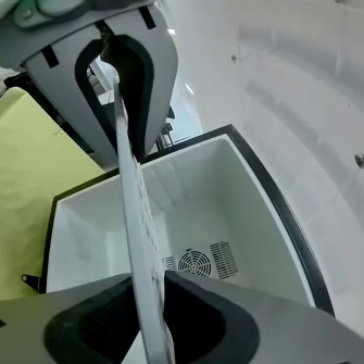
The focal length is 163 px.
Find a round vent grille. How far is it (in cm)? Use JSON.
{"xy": [195, 263], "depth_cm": 38.4}
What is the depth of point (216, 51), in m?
2.89
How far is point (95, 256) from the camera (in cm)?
41.6
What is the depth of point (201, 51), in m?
3.10
